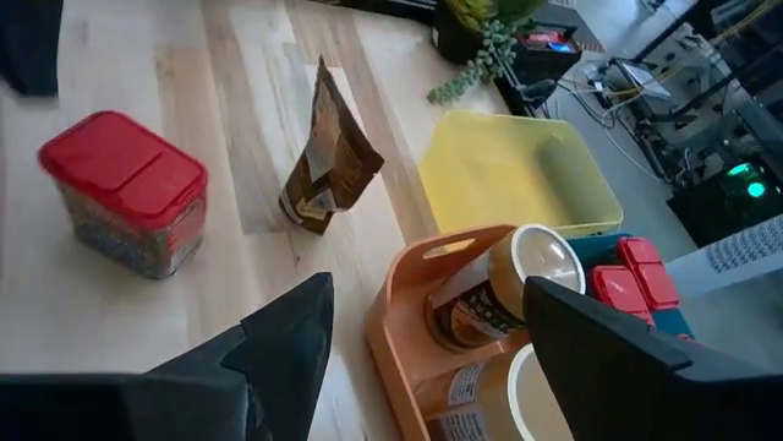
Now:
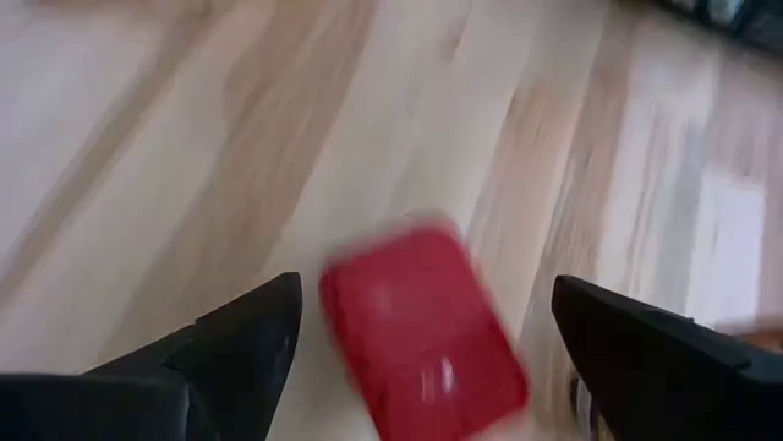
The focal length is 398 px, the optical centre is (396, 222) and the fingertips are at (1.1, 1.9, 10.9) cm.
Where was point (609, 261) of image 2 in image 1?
[273, 136]
